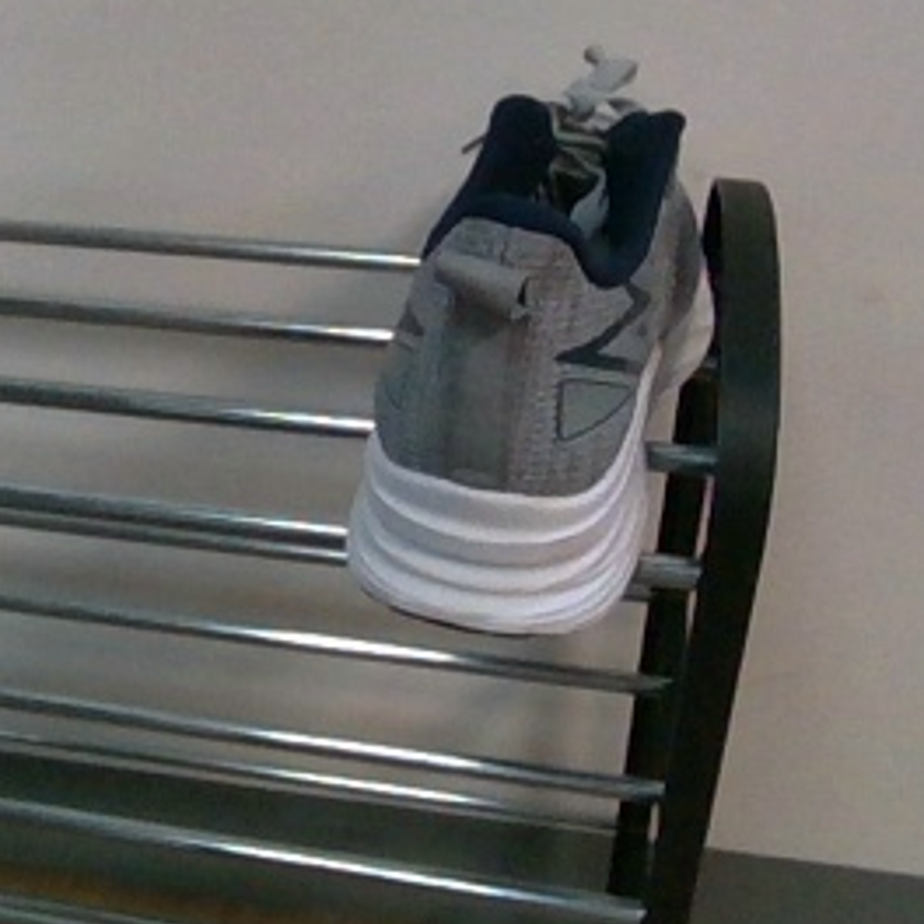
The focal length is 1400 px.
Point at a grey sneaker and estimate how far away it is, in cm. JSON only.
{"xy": [558, 309], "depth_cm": 33.5}
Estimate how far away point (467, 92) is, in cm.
55.7
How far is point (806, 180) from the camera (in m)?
0.553
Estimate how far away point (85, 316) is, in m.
0.584
